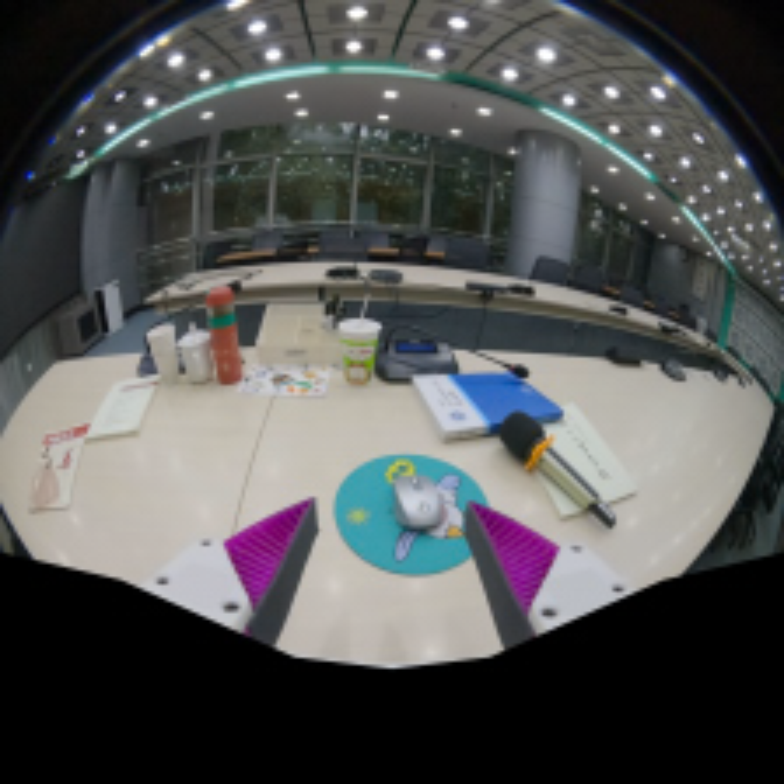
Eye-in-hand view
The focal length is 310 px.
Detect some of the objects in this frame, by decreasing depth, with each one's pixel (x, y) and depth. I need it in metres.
1. colorful sticker sheet: [260, 379], 0.683 m
2. white paper cup: [358, 341], 0.625 m
3. blue and white book: [460, 404], 0.608 m
4. white paper cup: [197, 362], 0.604 m
5. red bottle: [222, 316], 0.578 m
6. white notepad: [579, 442], 0.543 m
7. black microphone: [523, 435], 0.478 m
8. round teal mouse pad: [365, 523], 0.381 m
9. silver computer mouse: [418, 502], 0.381 m

